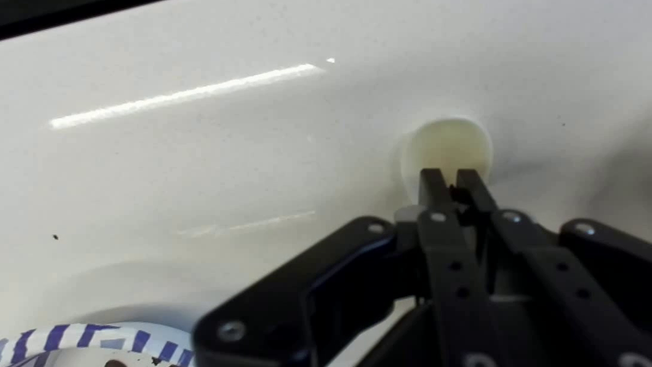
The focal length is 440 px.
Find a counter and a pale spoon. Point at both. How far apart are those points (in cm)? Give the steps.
Counter: at (189, 177), depth ≈ 18.8 cm
Pale spoon: at (451, 143), depth ≈ 17.4 cm
Difference across the image ≈ 11.0 cm
Depth difference = 18.8 - 17.4 = 1.4 cm
Total distance = √(difference across the image² + depth difference²) = √(11.0² + 1.4²) = 11.1 cm
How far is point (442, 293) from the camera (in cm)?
8.8
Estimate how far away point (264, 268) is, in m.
0.206
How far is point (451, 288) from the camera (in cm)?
9.0
